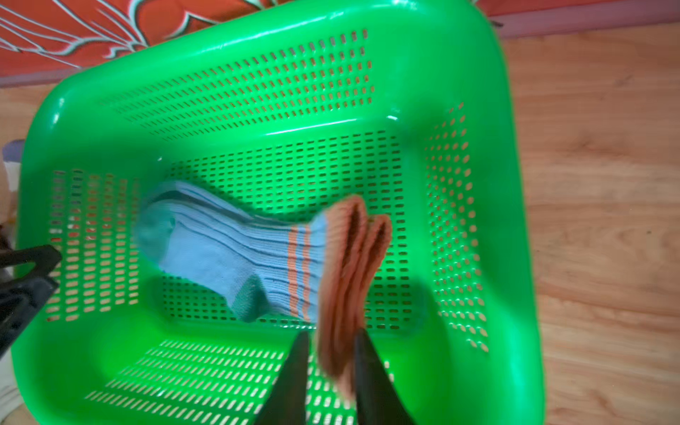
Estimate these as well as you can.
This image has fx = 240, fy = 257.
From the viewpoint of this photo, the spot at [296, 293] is 0.214 metres away.
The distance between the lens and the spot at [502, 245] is 0.114 metres.
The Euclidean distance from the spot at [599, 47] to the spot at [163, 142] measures 0.421 metres.
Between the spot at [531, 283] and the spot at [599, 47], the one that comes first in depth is the spot at [531, 283].
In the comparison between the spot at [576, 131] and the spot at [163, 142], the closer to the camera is the spot at [576, 131].
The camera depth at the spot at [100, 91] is 0.207 metres.
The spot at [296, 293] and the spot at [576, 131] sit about 0.260 metres from each other.
